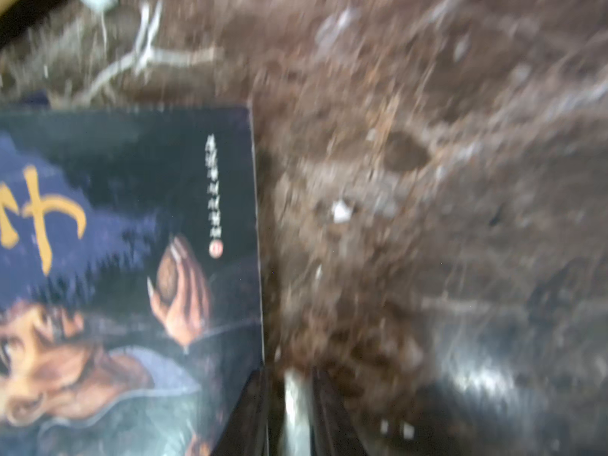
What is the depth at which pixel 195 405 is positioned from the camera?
9.3 cm

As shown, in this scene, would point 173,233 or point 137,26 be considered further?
point 137,26

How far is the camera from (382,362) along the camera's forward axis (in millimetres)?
98

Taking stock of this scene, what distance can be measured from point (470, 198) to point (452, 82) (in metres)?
0.039

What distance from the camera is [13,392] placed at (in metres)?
0.086

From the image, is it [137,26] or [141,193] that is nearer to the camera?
[141,193]

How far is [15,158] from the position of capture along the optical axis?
0.339 feet

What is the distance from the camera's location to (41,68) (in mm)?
149

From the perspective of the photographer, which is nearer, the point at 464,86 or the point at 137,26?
the point at 464,86

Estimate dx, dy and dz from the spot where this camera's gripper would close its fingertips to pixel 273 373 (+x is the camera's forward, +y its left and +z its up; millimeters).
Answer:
(15, 6, -5)

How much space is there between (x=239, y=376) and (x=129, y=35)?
0.168 m

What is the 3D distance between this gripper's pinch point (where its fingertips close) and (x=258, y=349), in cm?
1.5

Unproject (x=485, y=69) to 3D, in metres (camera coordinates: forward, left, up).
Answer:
(0.093, -0.061, 0.050)

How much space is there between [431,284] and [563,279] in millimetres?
37

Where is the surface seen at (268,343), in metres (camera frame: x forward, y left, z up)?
(0.109, 0.016, -0.047)

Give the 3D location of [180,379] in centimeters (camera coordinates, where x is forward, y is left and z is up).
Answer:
(9.3, 4.7, -5.4)

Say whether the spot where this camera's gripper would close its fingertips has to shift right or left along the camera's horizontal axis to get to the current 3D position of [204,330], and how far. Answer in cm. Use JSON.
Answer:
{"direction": "left", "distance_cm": 2.9}

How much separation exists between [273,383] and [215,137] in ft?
0.320

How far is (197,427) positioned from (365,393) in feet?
0.217

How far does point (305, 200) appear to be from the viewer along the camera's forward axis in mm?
107

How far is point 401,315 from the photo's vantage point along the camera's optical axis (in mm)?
97

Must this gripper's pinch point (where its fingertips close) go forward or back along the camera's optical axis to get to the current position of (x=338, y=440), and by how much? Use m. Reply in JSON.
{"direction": "back", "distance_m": 0.033}

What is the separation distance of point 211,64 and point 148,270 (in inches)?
3.64

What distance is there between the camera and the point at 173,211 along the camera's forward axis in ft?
0.310

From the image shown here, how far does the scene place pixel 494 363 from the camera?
0.293ft
